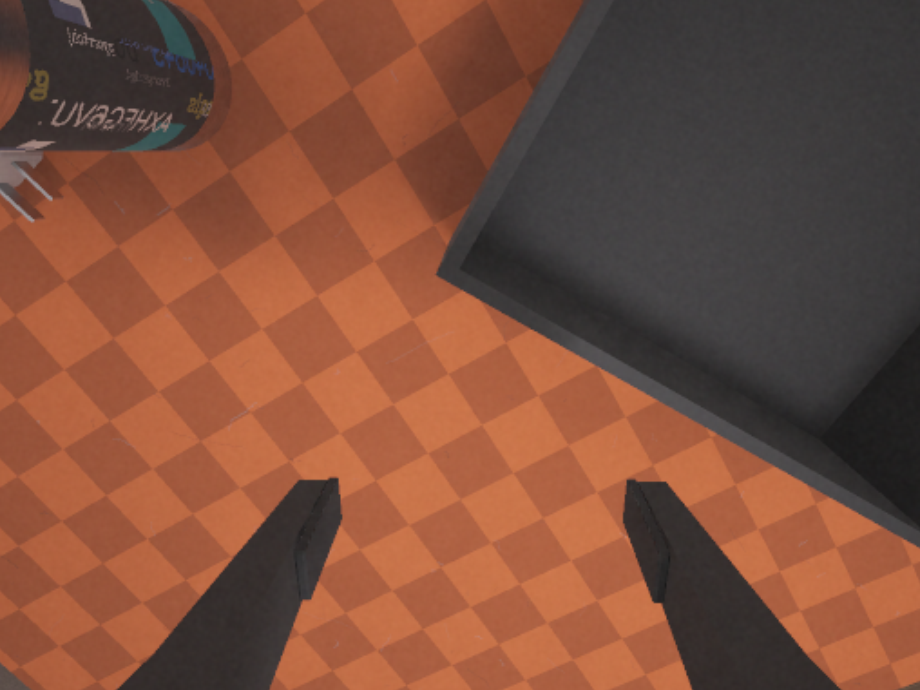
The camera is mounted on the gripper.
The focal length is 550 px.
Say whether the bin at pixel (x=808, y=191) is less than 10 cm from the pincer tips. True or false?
false

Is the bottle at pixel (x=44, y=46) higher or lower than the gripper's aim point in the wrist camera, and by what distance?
9.8 cm up

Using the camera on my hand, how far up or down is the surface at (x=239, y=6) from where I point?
12.8 cm up

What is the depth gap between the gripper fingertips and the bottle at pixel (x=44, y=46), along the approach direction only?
3.1 cm

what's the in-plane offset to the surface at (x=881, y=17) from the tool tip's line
14.8 cm right, then 12.3 cm up

